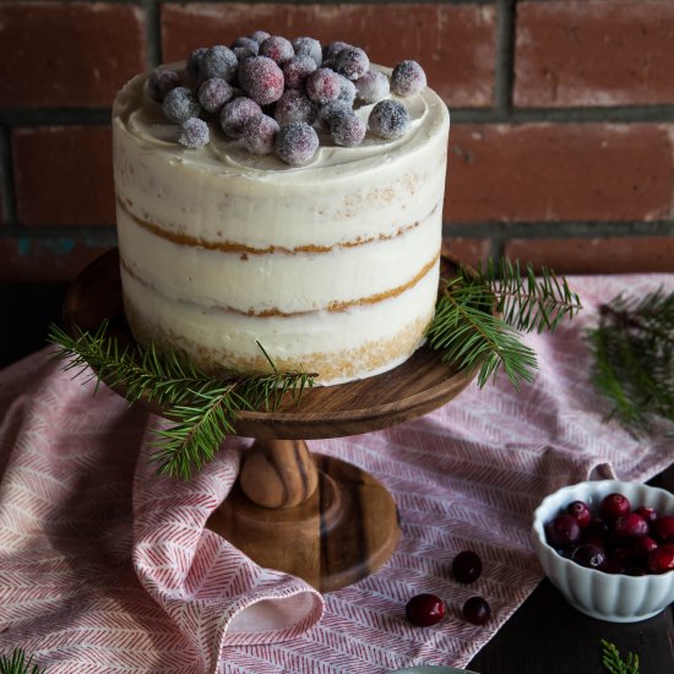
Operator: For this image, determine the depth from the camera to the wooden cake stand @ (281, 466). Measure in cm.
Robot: 92.3 cm
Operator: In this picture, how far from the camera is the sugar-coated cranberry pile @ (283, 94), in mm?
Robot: 808 mm
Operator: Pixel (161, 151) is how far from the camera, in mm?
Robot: 794 mm
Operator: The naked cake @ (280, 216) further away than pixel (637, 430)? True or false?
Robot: false
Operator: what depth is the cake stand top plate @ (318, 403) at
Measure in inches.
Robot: 32.4 in
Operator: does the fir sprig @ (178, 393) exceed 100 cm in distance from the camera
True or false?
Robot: false
